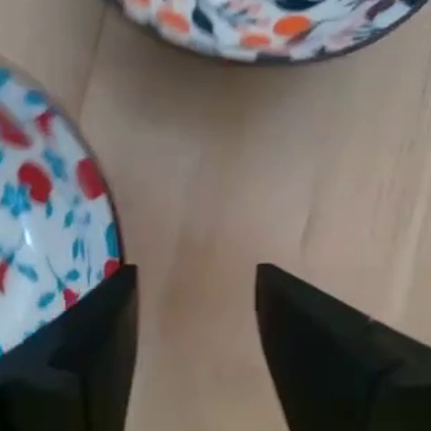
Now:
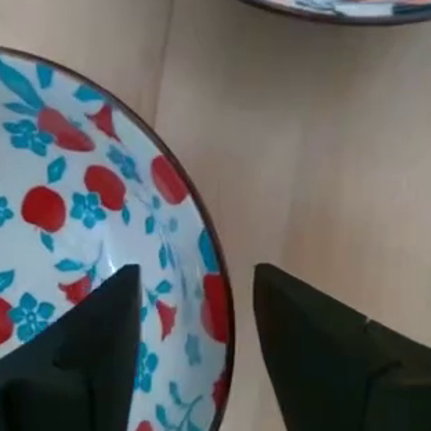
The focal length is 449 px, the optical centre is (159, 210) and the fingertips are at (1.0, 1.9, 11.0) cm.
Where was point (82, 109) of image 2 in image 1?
[26, 111]
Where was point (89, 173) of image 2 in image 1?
[23, 167]
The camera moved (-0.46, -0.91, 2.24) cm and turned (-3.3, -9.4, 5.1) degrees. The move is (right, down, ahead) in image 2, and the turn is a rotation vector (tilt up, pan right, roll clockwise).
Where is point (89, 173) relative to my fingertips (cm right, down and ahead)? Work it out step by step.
In image 1: (23, 167)
Lens distortion: small
Without the rotation = (23, 167) rotated by (3.3, 9.4, -5.1) degrees = (95, 151)
Disparity in y = 151 - 173 = -22 px
Pixels from centre = 151 - 210 = -59 px
Depth = (focal length × move down - pixels from centre × move ahead) / disparity = (449 × (-0.91) - (-59) × 2.24) / (-22) = (-408.59 - (-132.16)) / (-22) = -276.43 / (-22) = 12.6 cm
Right of the camera = (x - centre x) × depth / focal length = (89 - 159) × 12.6 / 449 = -2.0 cm
Down from the camera = (y - centre y) × depth / focal length = (173 - 210) × 12.6 / 449 = -1.0 cm
From the fingertips = (right, down, depth) - fingertips = (-2.0, -1.0, 12.6) - (1.0, 1.9, 11.0) = (-3.0, -2.9, 1.6) cm
Is that point where the fingertips would close? no
